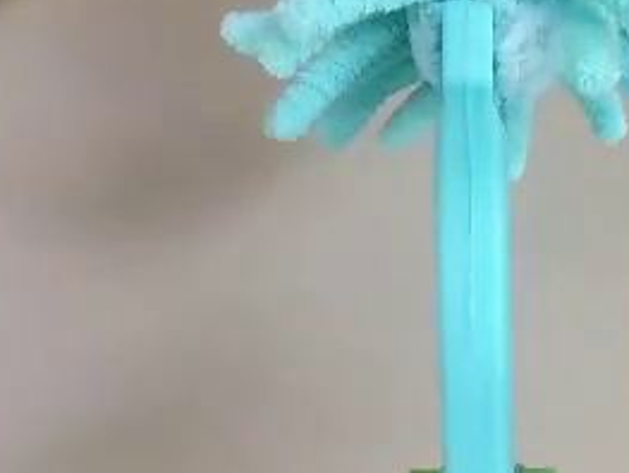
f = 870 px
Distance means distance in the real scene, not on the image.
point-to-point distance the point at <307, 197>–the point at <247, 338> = 6.4 centimeters
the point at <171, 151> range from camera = 35.0 centimeters
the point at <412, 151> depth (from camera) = 38.1 centimeters
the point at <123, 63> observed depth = 34.5 centimeters
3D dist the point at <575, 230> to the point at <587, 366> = 6.7 centimeters
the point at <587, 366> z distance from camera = 40.2 centimeters
